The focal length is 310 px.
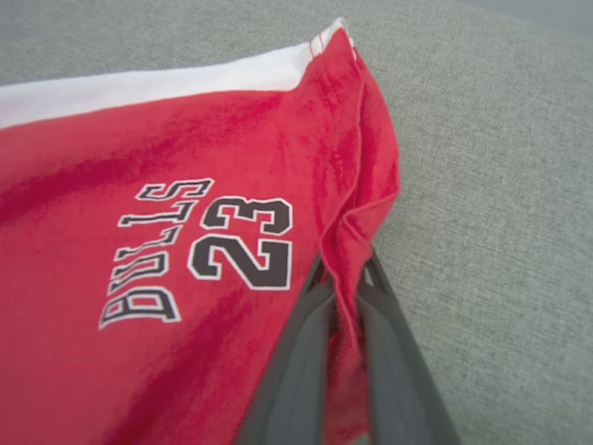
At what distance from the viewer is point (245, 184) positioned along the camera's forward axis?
120mm

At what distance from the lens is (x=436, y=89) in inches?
5.71

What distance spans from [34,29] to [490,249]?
28.7 centimetres

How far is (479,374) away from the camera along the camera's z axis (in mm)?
96

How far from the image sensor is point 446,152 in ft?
0.425

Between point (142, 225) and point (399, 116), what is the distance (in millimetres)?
118

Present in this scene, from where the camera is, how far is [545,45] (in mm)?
156

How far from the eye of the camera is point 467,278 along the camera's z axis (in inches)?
4.26

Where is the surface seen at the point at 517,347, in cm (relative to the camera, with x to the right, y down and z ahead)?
(7.7, 4.4, 9.7)

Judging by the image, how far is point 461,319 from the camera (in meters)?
0.103

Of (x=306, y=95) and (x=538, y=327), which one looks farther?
(x=306, y=95)

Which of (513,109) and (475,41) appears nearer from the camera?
(513,109)

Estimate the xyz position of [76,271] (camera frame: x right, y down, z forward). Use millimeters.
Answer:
(-74, 17, 111)

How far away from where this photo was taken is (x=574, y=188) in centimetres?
11.7

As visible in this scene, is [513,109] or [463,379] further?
[513,109]

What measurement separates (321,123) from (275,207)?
0.042 meters

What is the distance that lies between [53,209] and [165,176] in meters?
0.042

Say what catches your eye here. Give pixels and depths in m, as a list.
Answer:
- garment (125, 186): 0.126 m
